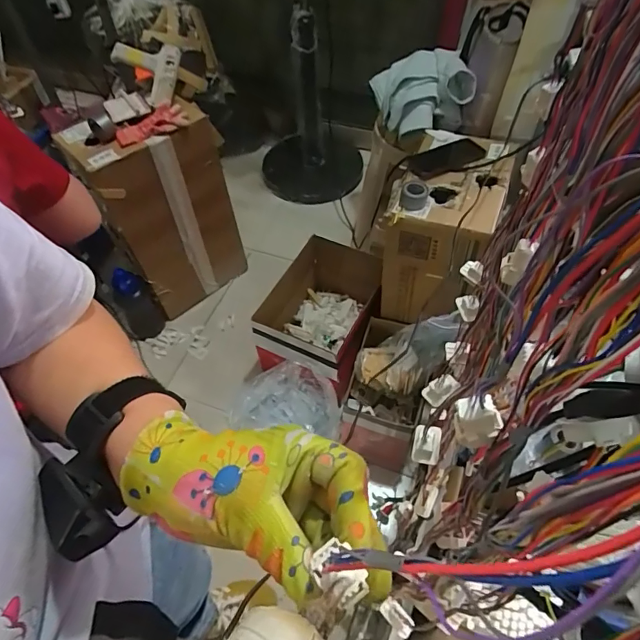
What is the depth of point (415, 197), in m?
0.913
